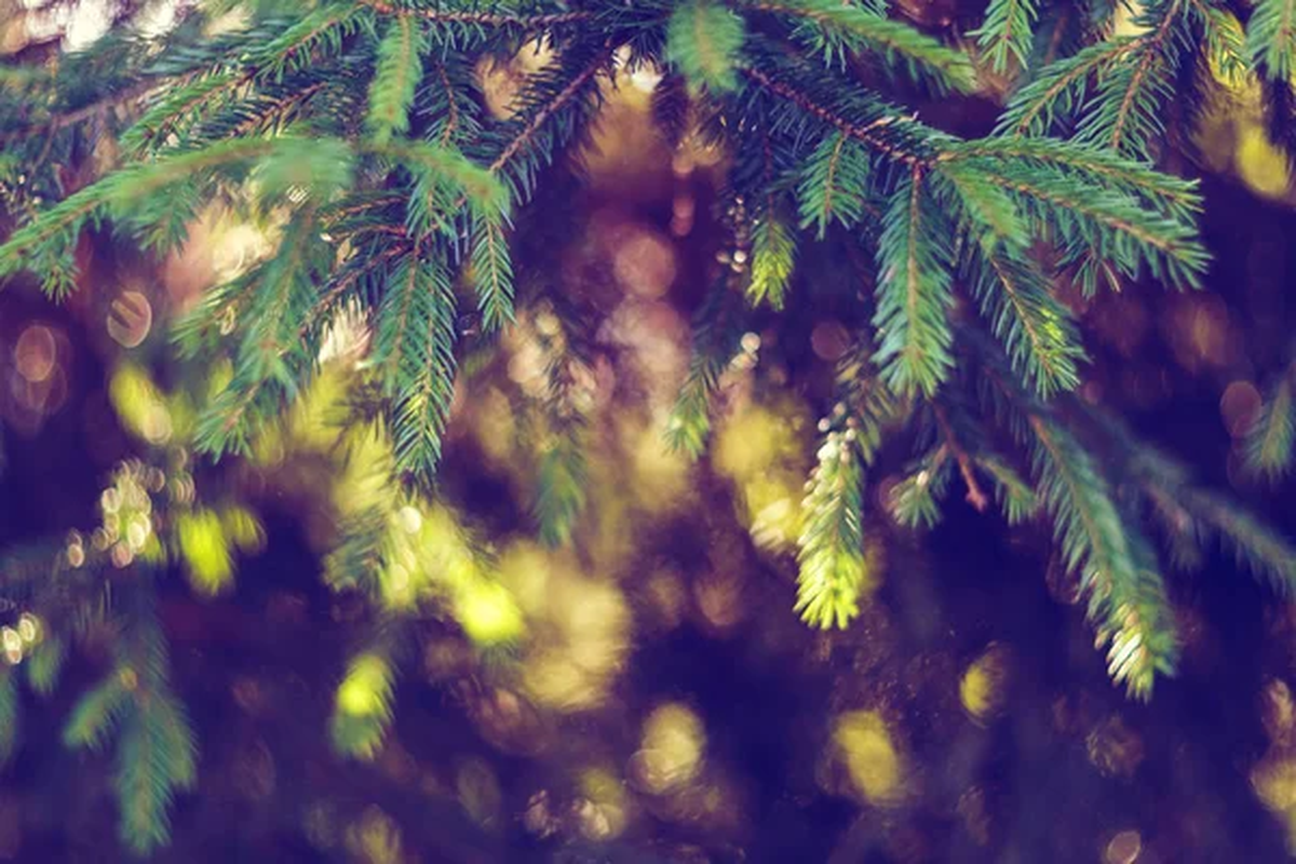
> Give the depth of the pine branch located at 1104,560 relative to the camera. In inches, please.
Roughly 23.4 inches.
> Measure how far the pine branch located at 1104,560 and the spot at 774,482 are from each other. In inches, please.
My estimate is 7.2 inches.
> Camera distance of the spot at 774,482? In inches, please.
Somewhere near 28.8 inches.
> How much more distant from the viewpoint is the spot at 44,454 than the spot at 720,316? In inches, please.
About 5.5 inches.
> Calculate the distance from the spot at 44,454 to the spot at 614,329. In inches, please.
Somewhere around 11.7 inches.
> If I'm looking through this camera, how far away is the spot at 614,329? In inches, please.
It's roughly 29.1 inches from the lens.
